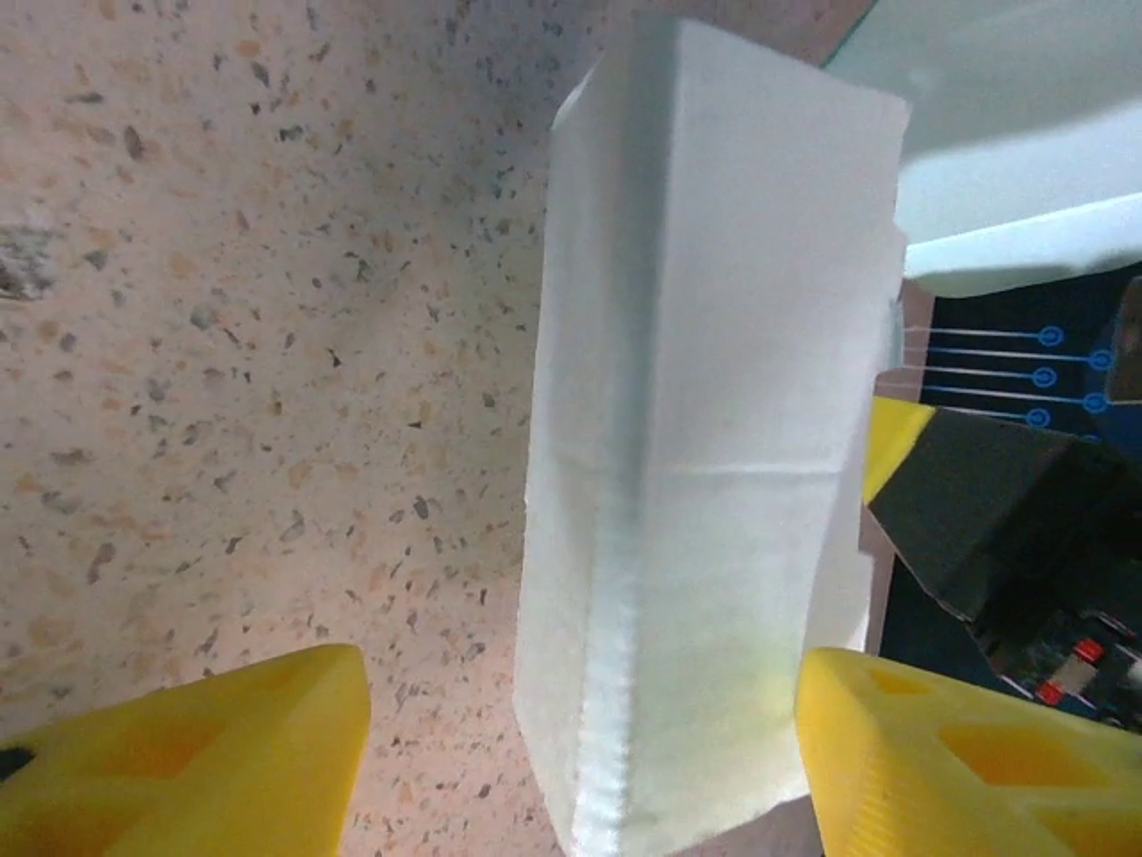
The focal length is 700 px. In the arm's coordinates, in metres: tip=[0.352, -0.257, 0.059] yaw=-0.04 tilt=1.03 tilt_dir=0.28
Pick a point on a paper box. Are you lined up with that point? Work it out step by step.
Paper box: at (714, 447)
Spot straight below the gripper: (580, 682)
Offset right in the picture: about 0.012 m
Offset up in the picture: about 0.031 m
Picture right, in the arm's axes = (cos(yaw), sin(yaw)) = (cos(-0.04), sin(-0.04)) = (0.999, -0.040)
Picture up, in the arm's axes = (-sin(yaw), cos(yaw)) = (0.040, 0.999)
Move = offset right * picture right + offset up * picture up = 0.012 * (0.999, -0.040) + 0.031 * (0.040, 0.999) = (0.013, 0.030) m
New position = tip + move = (0.352, -0.257) + (0.013, 0.030) = (0.365, -0.227) m
Length of the move = sqrt(0.013^2 + 0.030^2) = 0.033 m
Lined up (within 0.02 m)? 0.033 >= 0.02, so no
